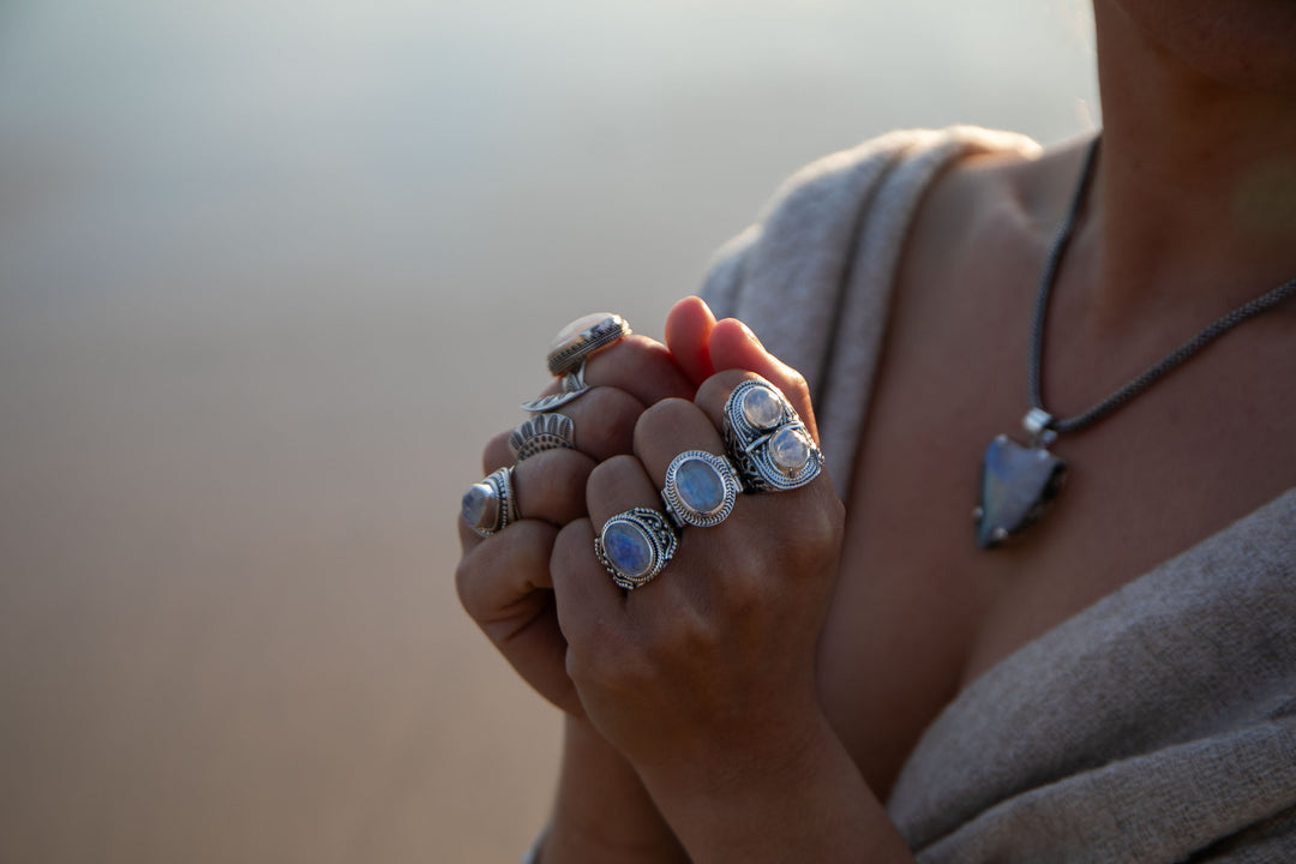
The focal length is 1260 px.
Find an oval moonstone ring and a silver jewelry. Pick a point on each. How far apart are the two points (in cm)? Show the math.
Oval moonstone ring: pixel (635, 547), depth: about 28.1 cm
Silver jewelry: pixel (768, 439), depth: about 28.5 cm
Gap in the image plane: about 3.9 cm
Depth gap = 28.5 - 28.1 = 0.4 cm
Total distance = sqrt(gap in the image plane^2 + depth gap^2) = sqrt(3.9^2 + 0.4^2) = 3.9 cm
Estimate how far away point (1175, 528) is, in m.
0.345
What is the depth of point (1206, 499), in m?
0.343
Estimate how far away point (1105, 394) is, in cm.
39.4
